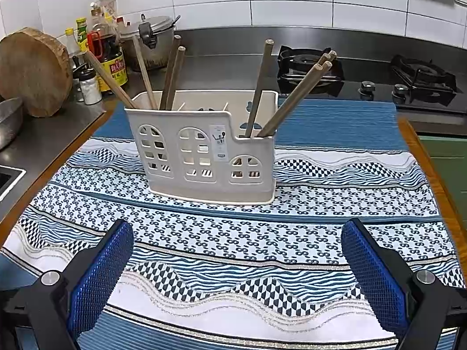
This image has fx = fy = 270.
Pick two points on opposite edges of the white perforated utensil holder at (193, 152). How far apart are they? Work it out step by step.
Actual span ≈ 15.6 cm
Edges: (200, 90), (200, 201)
Span in pixels = 201 - 90 = 111 px
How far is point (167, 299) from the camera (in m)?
0.265
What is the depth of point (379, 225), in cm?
32.1
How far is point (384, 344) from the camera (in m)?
0.191
